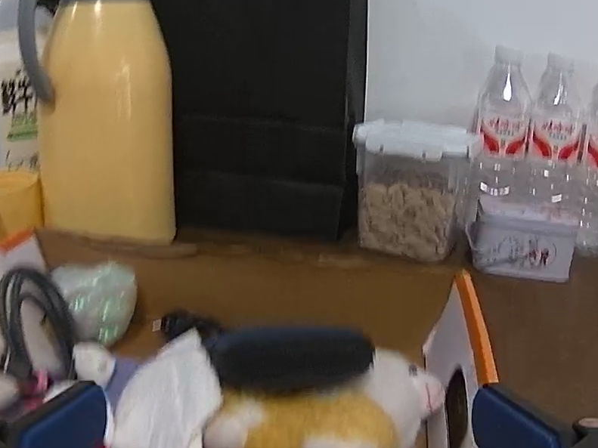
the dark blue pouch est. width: 0.032 metres.
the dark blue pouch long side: 0.075 metres.
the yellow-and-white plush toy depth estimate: 0.235 metres.
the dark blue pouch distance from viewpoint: 0.249 metres.
